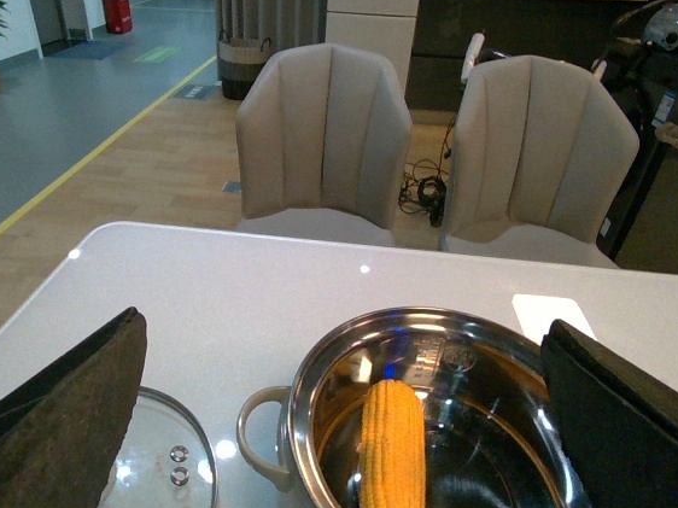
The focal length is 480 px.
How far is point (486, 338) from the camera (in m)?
0.416
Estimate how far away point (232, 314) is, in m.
0.641
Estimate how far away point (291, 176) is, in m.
1.452
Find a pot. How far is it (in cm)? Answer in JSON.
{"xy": [302, 420], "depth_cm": 34.4}
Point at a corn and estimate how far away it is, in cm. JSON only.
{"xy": [392, 444], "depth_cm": 35.4}
